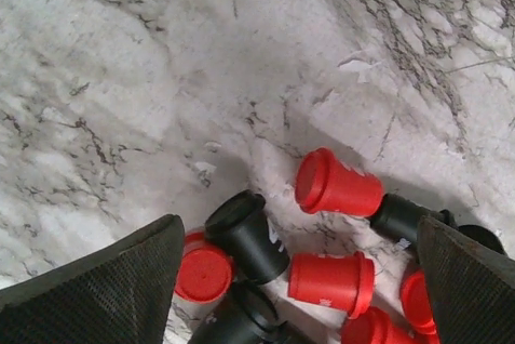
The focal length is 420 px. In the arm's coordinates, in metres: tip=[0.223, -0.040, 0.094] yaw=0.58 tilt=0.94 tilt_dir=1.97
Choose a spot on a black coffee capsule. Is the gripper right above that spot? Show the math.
Black coffee capsule: pixel (240, 228)
Where the gripper would land: (260, 214)
Offset right in the picture ~ -0.010 m
Offset up in the picture ~ -0.006 m
Picture right, in the arm's axes = (cos(yaw), sin(yaw)) = (cos(0.58), sin(0.58)) = (0.836, 0.548)
Picture up, in the arm's axes = (-sin(yaw), cos(yaw)) = (-0.548, 0.836)
Move = offset right * picture right + offset up * picture up = -0.010 * (0.836, 0.548) + (-0.006) * (-0.548, 0.836) = (-0.005, -0.010) m
New position = tip + move = (0.223, -0.040) + (-0.005, -0.010) = (0.218, -0.050) m
Distance to move = sqrt((-0.005)**2 + (-0.010)**2) = 0.011 m
Lined up (within 0.02 m)? 0.011 < 0.02, so yes
